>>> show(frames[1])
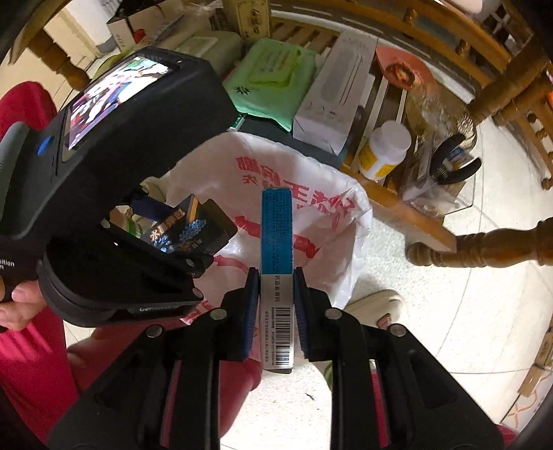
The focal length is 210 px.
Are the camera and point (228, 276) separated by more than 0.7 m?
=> No.
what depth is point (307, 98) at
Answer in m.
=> 0.218
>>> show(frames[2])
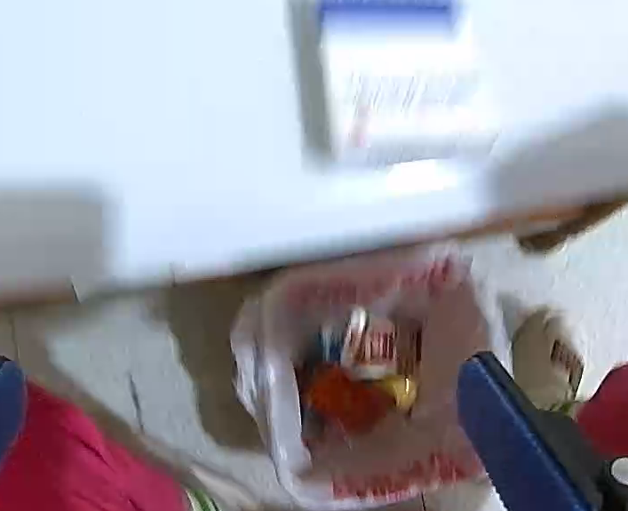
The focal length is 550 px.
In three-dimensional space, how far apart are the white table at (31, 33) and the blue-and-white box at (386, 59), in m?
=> 0.151
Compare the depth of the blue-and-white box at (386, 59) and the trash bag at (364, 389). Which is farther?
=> trash bag
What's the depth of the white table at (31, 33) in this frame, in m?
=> 0.198
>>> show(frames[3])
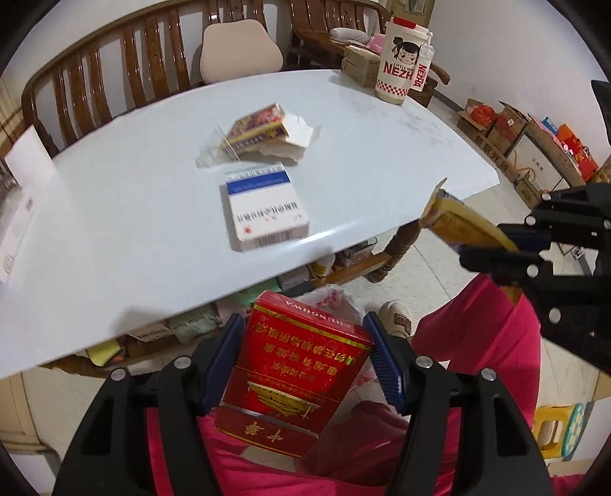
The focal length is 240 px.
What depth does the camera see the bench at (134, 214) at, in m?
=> 0.206
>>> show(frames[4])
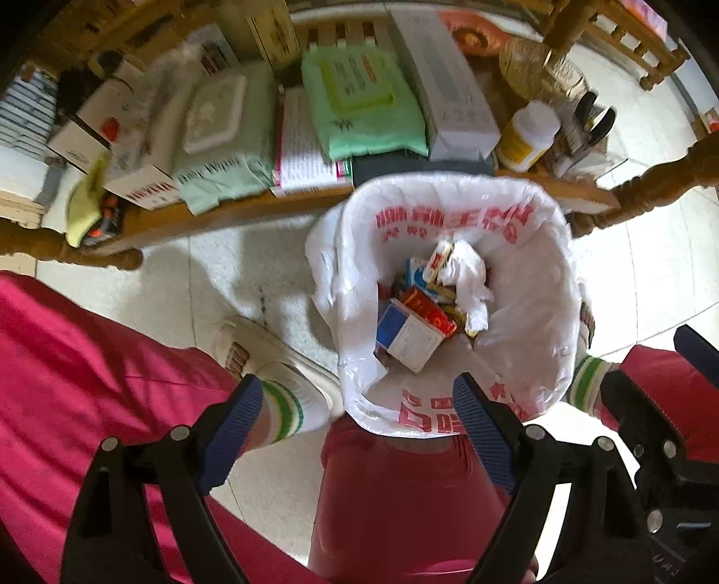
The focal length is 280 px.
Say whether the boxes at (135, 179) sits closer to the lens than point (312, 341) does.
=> Yes.
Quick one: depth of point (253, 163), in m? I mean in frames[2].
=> 0.195
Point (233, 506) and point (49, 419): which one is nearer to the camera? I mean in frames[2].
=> point (49, 419)
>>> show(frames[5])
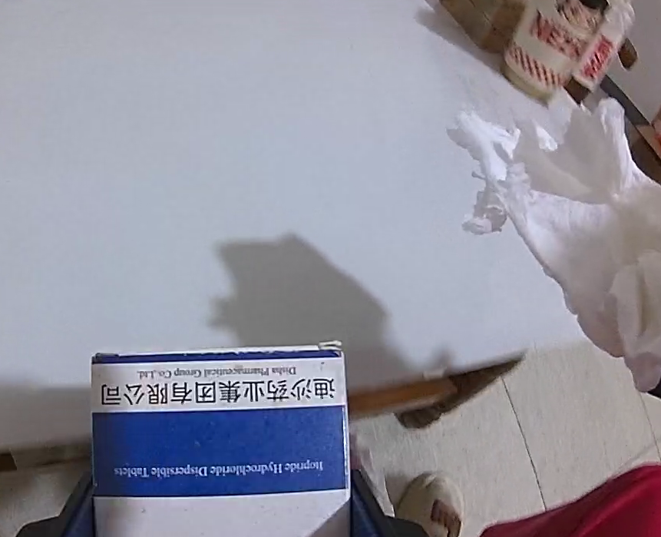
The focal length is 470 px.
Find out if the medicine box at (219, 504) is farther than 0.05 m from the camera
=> Yes.
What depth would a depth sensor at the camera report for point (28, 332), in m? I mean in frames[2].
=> 0.645
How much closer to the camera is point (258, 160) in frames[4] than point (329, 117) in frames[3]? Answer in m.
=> 0.097
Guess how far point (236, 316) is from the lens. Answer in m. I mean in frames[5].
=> 0.207
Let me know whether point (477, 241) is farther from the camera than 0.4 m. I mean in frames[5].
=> No.
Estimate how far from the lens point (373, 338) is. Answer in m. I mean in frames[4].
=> 0.240
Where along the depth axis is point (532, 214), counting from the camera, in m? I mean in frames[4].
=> 0.225
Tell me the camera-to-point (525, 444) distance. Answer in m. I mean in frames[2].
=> 0.084
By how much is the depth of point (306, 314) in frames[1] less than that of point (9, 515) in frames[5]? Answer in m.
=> 0.399
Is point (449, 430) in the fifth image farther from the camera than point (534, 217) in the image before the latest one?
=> Yes.
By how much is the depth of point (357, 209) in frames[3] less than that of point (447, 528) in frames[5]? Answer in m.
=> 0.356
